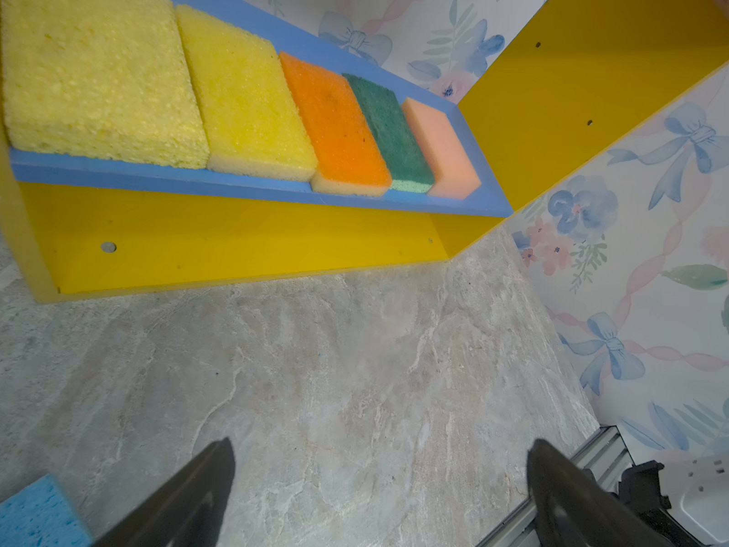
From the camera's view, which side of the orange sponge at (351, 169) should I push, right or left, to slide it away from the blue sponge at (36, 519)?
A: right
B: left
B
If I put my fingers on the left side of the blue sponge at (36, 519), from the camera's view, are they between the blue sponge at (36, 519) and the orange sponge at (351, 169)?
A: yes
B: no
B
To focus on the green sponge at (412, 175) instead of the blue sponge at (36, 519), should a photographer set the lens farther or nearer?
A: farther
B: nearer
A
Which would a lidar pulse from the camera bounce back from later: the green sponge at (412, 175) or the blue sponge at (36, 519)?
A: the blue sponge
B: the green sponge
B
